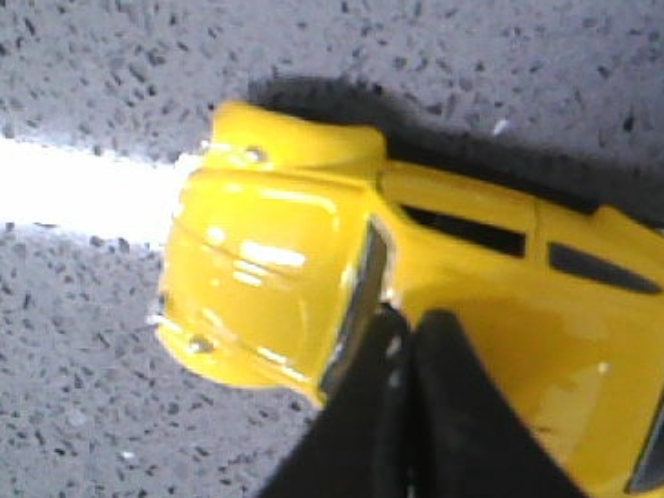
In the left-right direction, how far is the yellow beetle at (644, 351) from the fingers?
right 1.3 in
